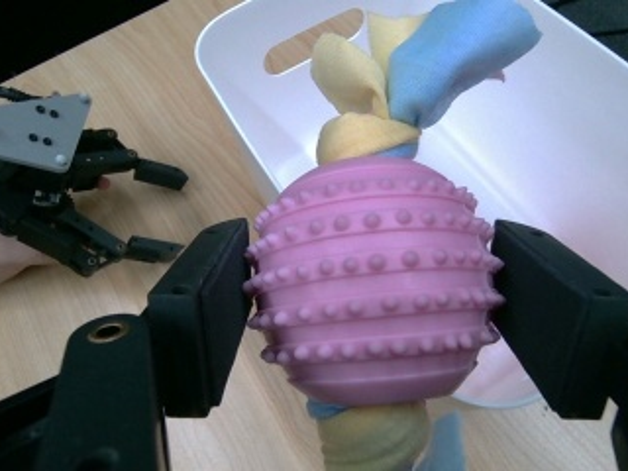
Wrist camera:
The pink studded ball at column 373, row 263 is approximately 5.1 cm in width.
